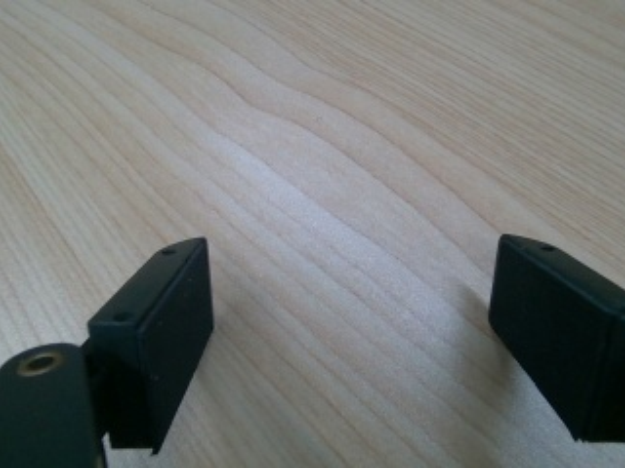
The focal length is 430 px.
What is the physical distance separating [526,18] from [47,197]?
183 mm

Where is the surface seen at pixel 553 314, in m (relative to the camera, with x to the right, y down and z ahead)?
(0.042, 0.014, 0.072)

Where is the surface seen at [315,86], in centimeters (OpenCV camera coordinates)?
(0.1, -5.1, 14.6)

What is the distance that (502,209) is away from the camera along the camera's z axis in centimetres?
12.3

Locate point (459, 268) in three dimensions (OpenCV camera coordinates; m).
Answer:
(0.039, 0.009, 0.113)

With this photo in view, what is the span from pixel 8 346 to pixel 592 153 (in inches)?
6.83

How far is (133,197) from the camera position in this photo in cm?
12.3

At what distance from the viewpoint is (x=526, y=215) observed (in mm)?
122

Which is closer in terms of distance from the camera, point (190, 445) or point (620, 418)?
point (620, 418)

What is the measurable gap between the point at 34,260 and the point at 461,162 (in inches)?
4.93

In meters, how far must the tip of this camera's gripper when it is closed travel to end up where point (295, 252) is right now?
0.015

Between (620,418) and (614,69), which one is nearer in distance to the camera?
(620,418)

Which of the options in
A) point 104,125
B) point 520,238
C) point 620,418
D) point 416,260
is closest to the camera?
point 620,418

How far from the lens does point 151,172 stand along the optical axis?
12.8 cm

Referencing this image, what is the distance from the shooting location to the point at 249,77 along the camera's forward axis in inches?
5.83

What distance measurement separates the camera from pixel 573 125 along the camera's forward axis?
139 millimetres

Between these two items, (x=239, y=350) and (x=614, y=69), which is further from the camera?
(x=614, y=69)

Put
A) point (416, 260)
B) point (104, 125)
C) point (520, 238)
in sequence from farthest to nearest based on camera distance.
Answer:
point (104, 125), point (416, 260), point (520, 238)

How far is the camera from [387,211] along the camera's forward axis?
12.2 centimetres

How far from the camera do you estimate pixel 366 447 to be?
3.61 inches

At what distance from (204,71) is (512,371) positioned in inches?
5.27

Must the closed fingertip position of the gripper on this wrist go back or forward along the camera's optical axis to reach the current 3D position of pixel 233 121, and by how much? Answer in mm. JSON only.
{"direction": "forward", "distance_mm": 26}

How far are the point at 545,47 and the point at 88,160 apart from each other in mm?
166

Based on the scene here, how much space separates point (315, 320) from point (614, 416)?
0.062 metres

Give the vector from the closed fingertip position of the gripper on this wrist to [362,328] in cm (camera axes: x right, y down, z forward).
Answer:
(0.3, 1.5, -0.7)

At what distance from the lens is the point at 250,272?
11.2 centimetres

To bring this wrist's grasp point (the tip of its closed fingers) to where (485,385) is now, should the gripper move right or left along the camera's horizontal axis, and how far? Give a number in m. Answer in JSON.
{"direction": "right", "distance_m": 0.031}
